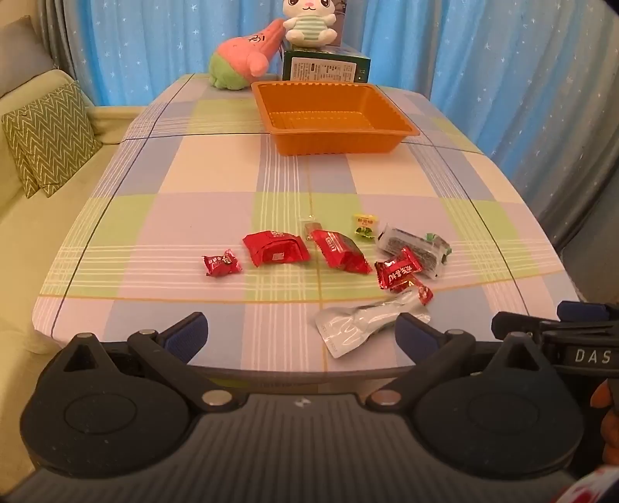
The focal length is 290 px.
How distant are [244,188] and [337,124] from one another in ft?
0.906

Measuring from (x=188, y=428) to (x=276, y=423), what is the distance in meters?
0.019

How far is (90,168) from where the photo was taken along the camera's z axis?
0.934 meters

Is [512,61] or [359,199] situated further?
[512,61]

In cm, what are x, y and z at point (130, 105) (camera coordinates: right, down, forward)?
(-83.7, -67.9, 110.0)

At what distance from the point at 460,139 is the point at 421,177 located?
0.899 ft

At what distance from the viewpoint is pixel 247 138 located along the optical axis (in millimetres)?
495

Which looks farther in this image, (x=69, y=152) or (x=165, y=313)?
(x=69, y=152)

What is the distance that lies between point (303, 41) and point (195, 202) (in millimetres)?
466

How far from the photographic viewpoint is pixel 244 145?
478 millimetres

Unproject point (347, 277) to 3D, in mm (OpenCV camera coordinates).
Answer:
(51, 36, 320)

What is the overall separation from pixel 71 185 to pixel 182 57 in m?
0.676

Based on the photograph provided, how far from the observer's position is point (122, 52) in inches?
34.76

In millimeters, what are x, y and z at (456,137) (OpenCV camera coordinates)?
(391, -273, 620)

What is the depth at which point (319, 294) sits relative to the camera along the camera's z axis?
0.993 feet

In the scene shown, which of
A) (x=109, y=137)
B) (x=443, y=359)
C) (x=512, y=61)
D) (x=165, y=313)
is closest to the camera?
(x=443, y=359)

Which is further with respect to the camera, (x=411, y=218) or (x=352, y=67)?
(x=352, y=67)

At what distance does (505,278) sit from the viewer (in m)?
0.339

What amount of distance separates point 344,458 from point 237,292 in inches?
10.33

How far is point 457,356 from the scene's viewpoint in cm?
7.5

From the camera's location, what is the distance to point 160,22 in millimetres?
781

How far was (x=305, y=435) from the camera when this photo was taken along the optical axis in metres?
0.048

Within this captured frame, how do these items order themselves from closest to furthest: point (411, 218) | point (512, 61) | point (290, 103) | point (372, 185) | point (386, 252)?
point (386, 252) → point (411, 218) → point (372, 185) → point (290, 103) → point (512, 61)
